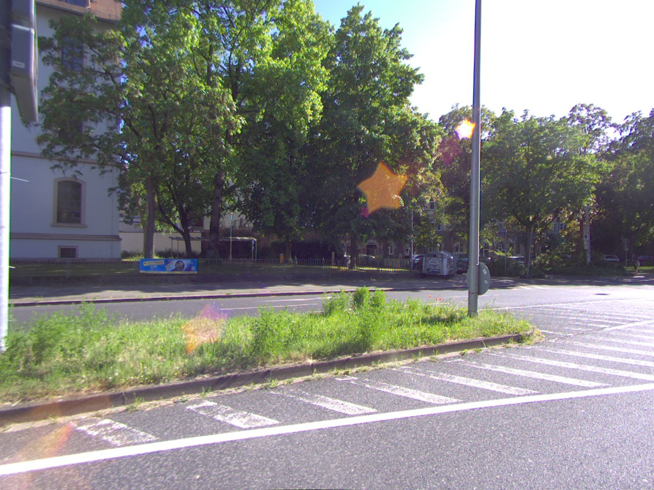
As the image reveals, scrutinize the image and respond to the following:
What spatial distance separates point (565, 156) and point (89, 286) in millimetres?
28268

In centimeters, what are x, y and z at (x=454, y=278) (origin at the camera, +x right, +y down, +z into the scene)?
(713, 181, 2280)

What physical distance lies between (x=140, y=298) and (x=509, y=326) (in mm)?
11497

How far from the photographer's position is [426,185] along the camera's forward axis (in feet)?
83.6

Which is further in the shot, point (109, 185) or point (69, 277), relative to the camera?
point (109, 185)

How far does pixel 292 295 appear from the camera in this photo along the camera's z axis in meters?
14.5

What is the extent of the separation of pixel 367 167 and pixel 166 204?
11.9 metres

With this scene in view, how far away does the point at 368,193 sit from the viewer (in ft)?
79.3

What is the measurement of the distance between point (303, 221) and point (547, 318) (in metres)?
19.8

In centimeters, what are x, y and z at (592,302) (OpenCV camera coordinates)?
(757, 158, 1172)

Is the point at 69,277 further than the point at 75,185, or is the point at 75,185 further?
the point at 75,185

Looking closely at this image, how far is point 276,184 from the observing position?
2623 centimetres

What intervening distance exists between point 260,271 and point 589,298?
13.6 meters

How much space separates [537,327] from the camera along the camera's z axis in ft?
24.9

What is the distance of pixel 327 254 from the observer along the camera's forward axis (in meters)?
41.7

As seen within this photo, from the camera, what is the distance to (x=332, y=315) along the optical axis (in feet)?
23.3

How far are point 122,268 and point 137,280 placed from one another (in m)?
1.72

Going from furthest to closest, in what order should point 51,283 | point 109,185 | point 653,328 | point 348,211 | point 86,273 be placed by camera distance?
point 348,211, point 109,185, point 86,273, point 51,283, point 653,328

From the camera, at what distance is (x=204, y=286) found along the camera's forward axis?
16209 millimetres

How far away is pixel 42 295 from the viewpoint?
42.1ft

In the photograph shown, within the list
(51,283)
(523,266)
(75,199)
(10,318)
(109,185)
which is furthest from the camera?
(523,266)

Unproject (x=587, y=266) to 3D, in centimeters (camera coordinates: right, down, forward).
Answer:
(2194, 172, 3467)

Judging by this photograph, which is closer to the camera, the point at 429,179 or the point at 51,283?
the point at 51,283
